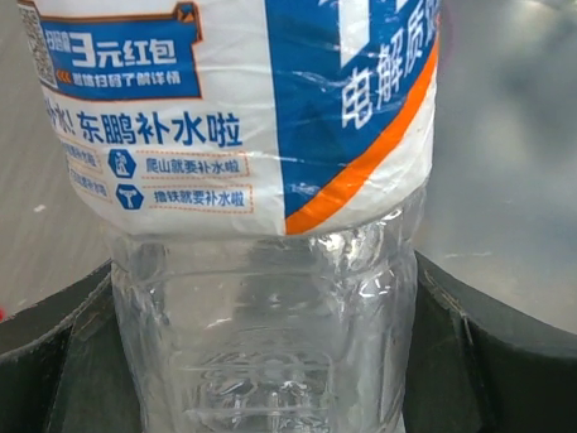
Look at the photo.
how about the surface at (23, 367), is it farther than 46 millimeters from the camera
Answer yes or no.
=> Yes.
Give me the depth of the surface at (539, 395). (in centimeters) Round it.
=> 6 centimeters.
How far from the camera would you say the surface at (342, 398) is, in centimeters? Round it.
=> 11 centimeters.
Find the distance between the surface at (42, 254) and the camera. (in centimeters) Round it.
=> 42 centimeters.
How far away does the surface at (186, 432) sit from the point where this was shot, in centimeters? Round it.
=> 11 centimeters.
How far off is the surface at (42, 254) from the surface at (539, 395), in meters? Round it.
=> 0.43 meters.
